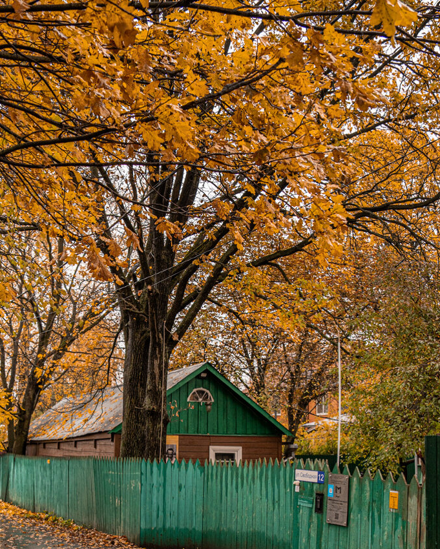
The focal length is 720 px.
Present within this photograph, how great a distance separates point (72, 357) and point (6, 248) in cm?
969

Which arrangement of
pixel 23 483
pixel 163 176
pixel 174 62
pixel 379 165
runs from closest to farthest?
pixel 174 62, pixel 163 176, pixel 379 165, pixel 23 483

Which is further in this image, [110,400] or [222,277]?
[110,400]

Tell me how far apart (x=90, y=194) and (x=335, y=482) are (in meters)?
4.88

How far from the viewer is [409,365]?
13205 millimetres

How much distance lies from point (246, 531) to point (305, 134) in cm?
895

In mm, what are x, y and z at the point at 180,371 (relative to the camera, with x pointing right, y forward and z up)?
(-1436, 25987, -3531)

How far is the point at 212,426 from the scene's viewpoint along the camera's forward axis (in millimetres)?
24433

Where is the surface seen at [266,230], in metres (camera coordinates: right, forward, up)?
(0.47, 7.23, 0.44)

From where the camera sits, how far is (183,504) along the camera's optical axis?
48.4ft

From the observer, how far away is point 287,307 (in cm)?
1775

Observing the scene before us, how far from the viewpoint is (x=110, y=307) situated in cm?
1754

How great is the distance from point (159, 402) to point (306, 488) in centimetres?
636

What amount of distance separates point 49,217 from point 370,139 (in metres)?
8.23

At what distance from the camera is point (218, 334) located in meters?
34.2

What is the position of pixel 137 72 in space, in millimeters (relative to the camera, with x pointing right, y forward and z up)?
(-690, 5986, 1701)

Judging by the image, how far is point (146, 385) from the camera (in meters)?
15.8

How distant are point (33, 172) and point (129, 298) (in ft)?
28.3

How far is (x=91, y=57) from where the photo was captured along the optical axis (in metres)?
5.46

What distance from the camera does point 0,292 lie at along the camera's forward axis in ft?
24.9

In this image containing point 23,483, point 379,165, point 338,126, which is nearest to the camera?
point 338,126

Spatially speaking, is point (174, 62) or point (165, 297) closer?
point (174, 62)

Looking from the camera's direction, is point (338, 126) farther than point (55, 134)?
Yes
